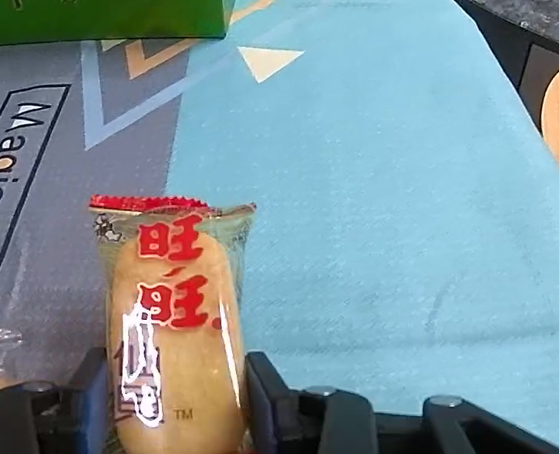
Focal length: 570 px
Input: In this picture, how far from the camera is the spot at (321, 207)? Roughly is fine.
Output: 10 in.
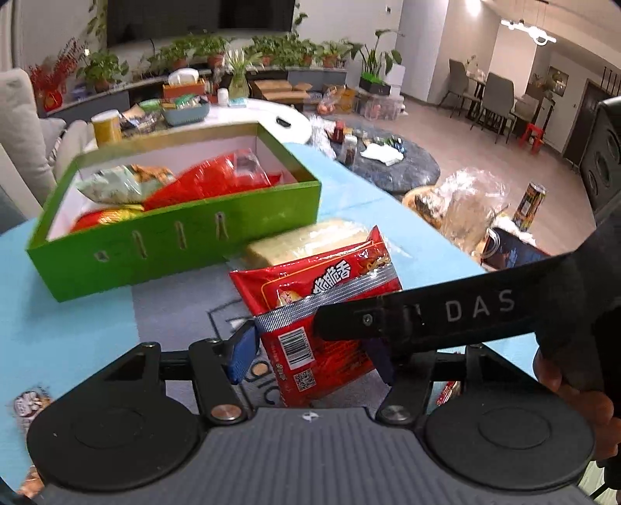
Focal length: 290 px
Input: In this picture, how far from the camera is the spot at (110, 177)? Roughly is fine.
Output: 10 in.
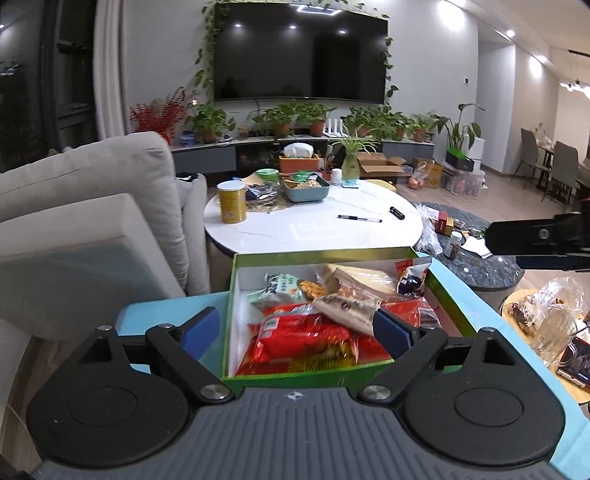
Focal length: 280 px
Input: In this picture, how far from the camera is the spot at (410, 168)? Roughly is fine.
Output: 98 in.
